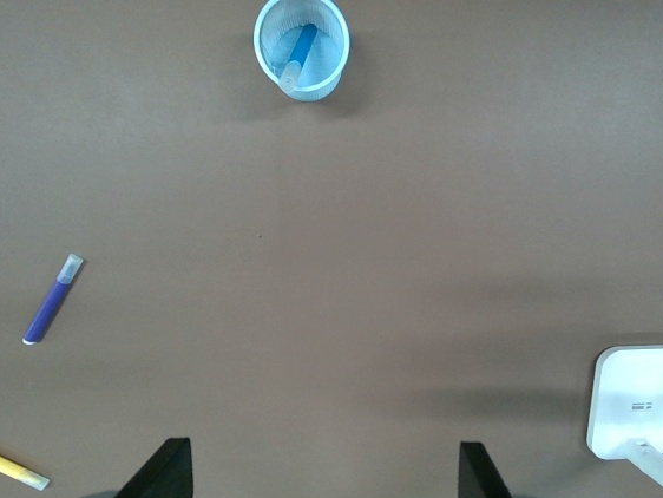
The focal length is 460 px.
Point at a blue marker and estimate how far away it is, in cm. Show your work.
Position in the image: (59, 288)
Edge pixels: (29, 343), (77, 256)
Size in the image = √((77 − 29)² + (343 − 256)²) = 99 px
Actual size ≈ 12.9 cm
Depth = focal length × actual size ÷ size in the image = 460 × 12.9 ÷ 99 = 59.9 cm
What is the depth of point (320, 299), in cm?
59.2
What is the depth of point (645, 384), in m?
0.632
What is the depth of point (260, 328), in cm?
59.6
